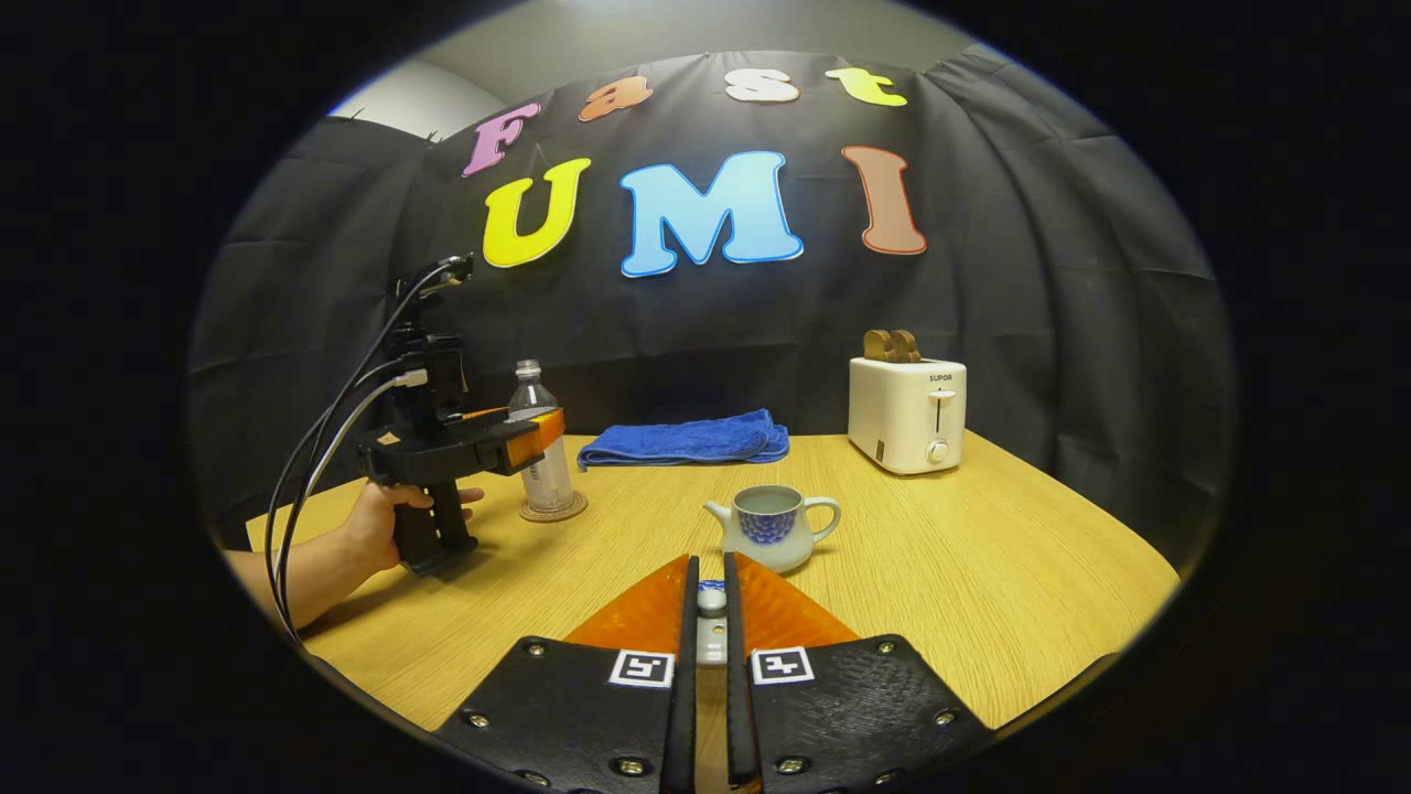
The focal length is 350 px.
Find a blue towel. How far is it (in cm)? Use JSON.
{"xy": [732, 439], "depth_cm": 57.4}
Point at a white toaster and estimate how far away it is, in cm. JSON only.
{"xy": [904, 395], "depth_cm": 39.4}
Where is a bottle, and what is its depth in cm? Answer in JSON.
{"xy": [546, 475], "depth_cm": 36.8}
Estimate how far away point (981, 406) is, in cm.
56.9
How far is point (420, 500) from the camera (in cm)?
19.8
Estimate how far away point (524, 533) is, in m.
0.329
